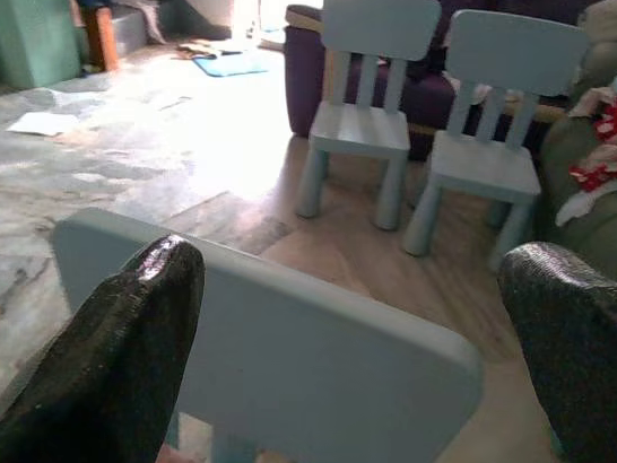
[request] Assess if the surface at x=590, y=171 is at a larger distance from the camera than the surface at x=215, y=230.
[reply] No.
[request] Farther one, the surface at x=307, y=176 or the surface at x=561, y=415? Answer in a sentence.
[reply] I think the surface at x=307, y=176.
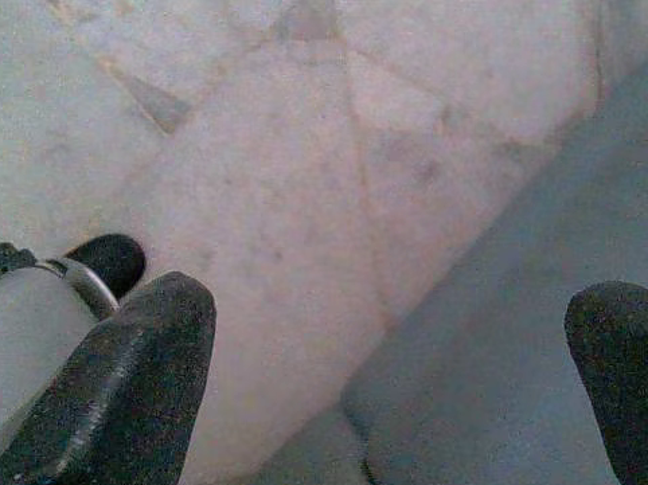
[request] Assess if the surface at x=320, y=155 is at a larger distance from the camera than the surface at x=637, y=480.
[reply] Yes.
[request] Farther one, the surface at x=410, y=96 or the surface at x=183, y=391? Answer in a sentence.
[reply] I think the surface at x=410, y=96.
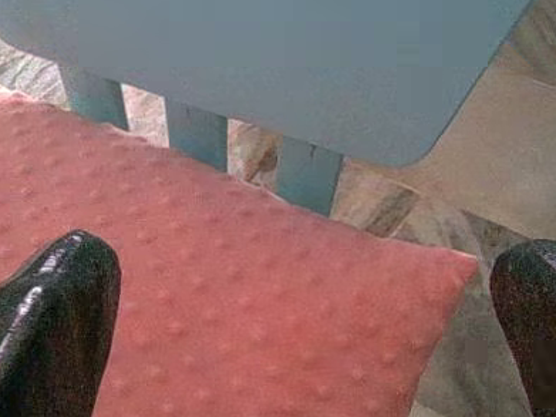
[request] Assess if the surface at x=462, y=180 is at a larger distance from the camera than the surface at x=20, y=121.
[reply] Yes.
